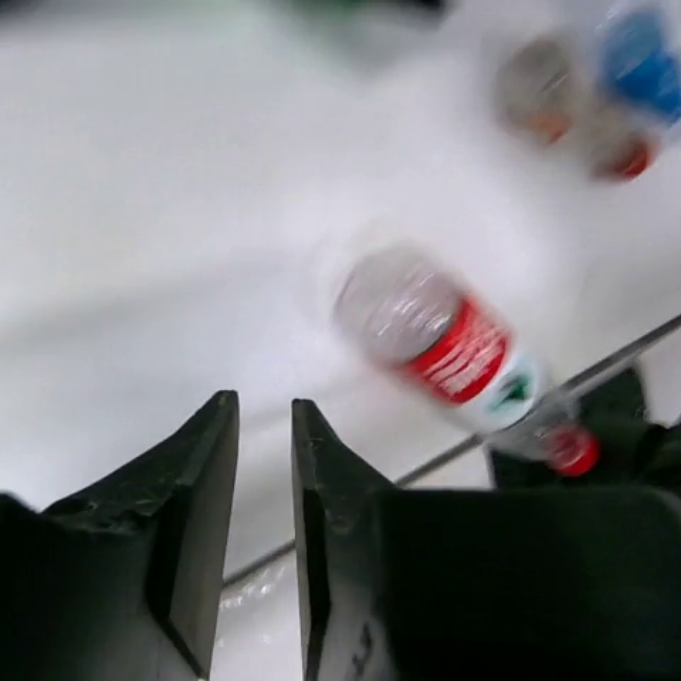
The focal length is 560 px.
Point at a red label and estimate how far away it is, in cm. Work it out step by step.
Pixel: (461, 362)
Edges: (432, 390), (494, 321)
Apparent size = √((494 − 432)² + (390 − 321)²) = 93 px
Physical size ≈ 5.5 cm
Distance from the camera = focal length × physical size / apparent size = 560 × 5.5 / 93 = 33.1 cm
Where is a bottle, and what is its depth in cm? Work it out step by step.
Pixel: (407, 315)
Edges: (441, 403), (505, 326)
Apparent size = √((505 − 441)² + (403 − 326)²) = 100 px
Physical size ≈ 6.0 cm
Distance from the camera = focal length × physical size / apparent size = 560 × 6.0 / 100 = 33.6 cm
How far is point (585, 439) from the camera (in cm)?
40.8
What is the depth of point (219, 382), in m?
0.303
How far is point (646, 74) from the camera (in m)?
0.438
